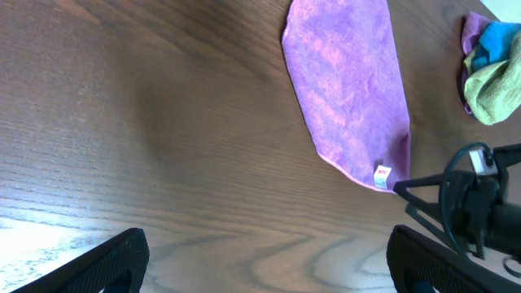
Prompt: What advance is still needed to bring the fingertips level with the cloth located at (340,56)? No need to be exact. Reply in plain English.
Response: 31cm along the approach axis.

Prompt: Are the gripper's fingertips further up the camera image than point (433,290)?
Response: Yes.

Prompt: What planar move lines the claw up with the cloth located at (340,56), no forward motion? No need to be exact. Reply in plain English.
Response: 11cm to the right and 2cm up, roughly.

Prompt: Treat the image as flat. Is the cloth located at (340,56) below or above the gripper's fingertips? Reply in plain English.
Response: The cloth located at (340,56) appears above the gripper's fingertips in the image.

